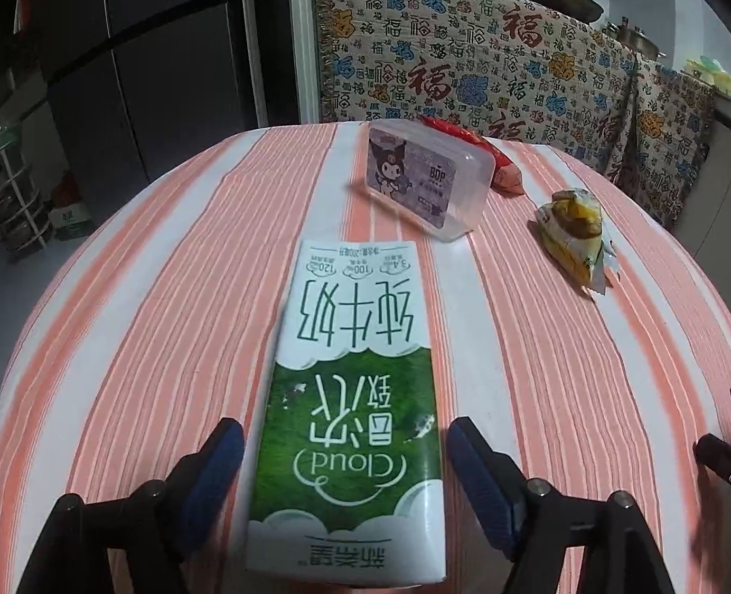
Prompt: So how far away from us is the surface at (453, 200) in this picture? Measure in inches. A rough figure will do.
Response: Somewhere near 7 in.

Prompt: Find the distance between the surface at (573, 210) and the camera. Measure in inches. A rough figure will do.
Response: About 7 in from the camera.

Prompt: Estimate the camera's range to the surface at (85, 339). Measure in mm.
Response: Its depth is about 126 mm.

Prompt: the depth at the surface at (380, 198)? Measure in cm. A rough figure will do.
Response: Around 22 cm.

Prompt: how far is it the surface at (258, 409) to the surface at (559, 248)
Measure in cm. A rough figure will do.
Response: Around 20 cm.

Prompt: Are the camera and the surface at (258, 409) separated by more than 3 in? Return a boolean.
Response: True

